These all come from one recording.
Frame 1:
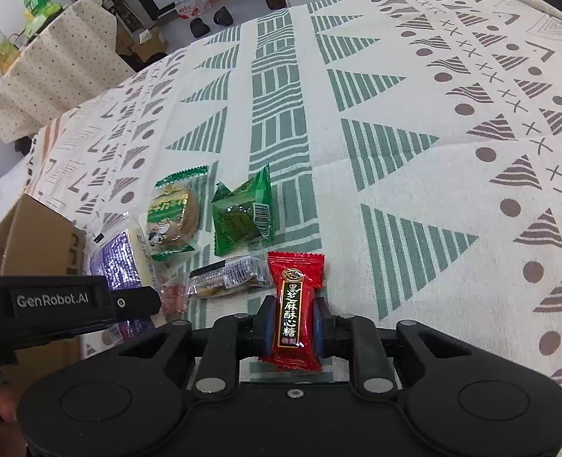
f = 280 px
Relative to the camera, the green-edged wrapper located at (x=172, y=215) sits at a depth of 8.5 inches.
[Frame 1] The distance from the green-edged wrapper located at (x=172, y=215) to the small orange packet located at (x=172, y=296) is 2.5 inches.
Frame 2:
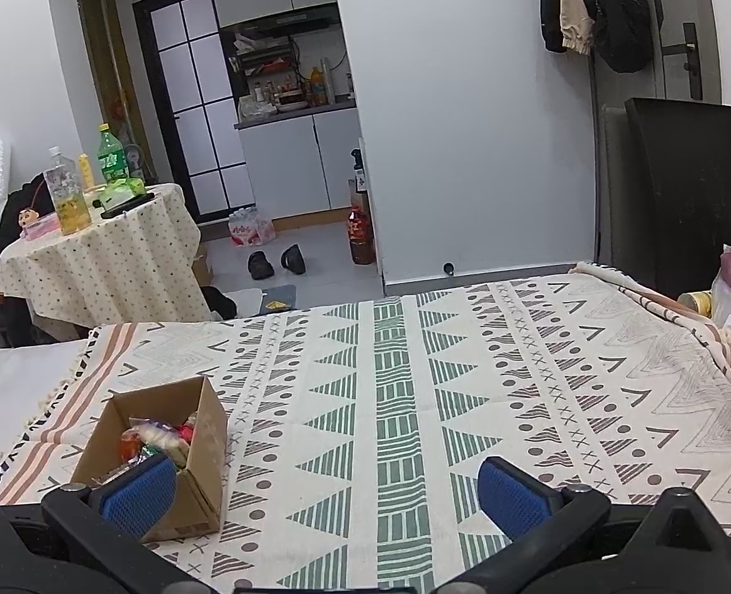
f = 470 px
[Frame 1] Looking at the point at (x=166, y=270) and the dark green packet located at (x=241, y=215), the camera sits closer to the dark green packet located at (x=241, y=215).
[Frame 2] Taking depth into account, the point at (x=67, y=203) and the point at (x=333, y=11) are 95.1 inches apart.
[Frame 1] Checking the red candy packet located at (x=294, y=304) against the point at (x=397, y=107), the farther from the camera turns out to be the point at (x=397, y=107).
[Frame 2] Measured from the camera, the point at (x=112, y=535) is 2.4 inches away.
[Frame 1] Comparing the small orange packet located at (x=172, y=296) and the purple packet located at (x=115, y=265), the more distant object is the small orange packet.
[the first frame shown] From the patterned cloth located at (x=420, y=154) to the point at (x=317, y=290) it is 4.9 inches.
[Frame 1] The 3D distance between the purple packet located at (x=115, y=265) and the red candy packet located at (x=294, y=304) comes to 5.0 inches.
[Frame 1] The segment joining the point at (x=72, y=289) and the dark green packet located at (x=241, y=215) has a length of 4.5 inches.
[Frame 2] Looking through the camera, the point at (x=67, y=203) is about 39.1 inches away.
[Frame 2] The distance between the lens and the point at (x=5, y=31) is 53.6 inches.
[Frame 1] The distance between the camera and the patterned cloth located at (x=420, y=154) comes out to 7.4 inches.
